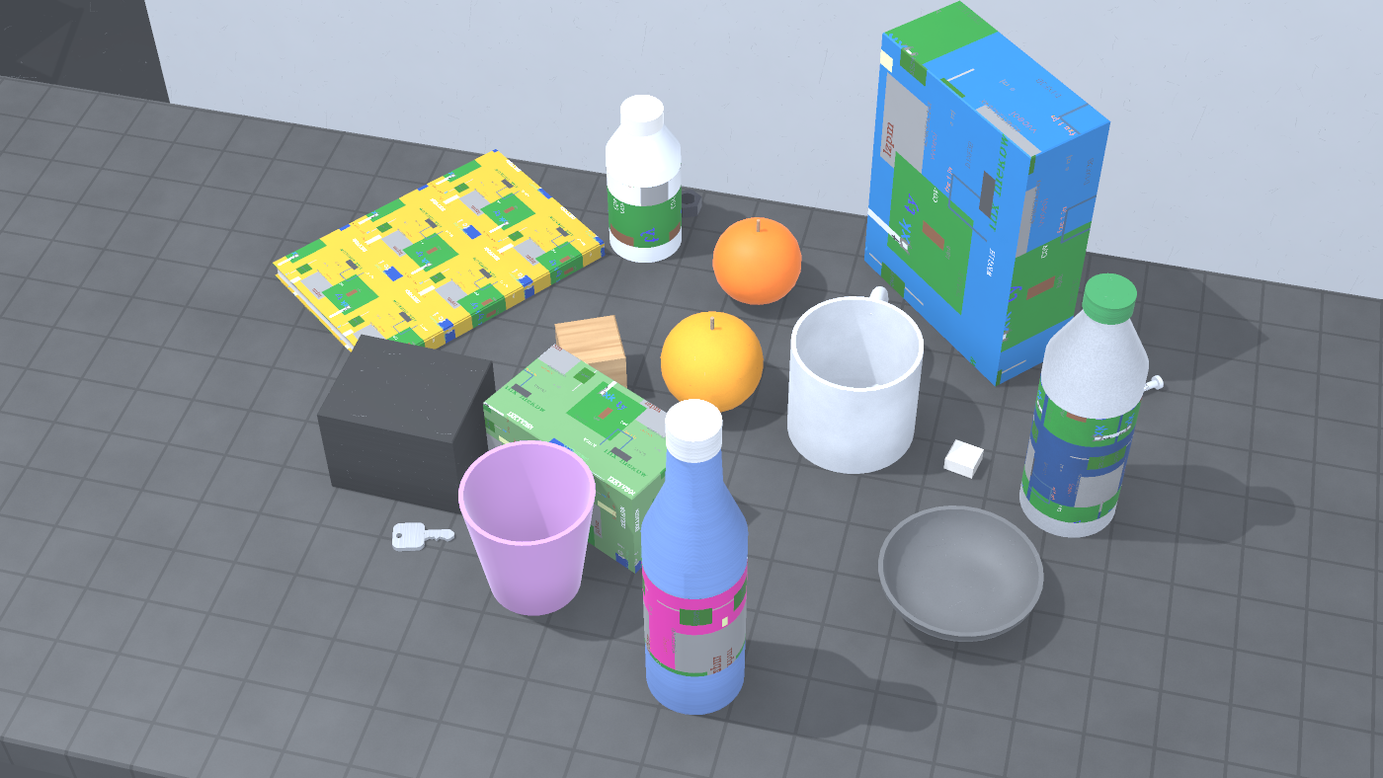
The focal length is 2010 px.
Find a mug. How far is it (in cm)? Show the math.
Position in the image: (854, 359)
Edge pixels: (851, 473), (859, 297)
Apparent size = sqrt((859 - 851)**2 + (473 - 297)**2) = 176 px
Physical size ~ 11.7 cm
Depth = focal length * physical size / apparent size = 2010 * 11.7 / 176 = 133.6 cm
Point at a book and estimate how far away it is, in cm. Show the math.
Position in the image: (440, 258)
Edge pixels: (321, 322), (556, 202)
Apparent size = sqrt((556 - 321)**2 + (322 - 202)**2) = 264 px
Physical size ~ 20.1 cm
Depth = focal length * physical size / apparent size = 2010 * 20.1 / 264 = 153.0 cm
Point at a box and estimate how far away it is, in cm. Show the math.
Position in the image: (406, 422)
Edge pixels: (322, 405), (486, 439)
Apparent size = sqrt((486 - 322)**2 + (439 - 405)**2) = 167 px
Physical size ~ 10.9 cm
Depth = focal length * physical size / apparent size = 2010 * 10.9 / 167 = 131.2 cm
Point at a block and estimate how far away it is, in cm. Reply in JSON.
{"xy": [963, 458], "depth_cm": 132.4}
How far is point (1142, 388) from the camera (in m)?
1.21
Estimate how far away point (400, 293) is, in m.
1.43
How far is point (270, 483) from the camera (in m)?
1.33
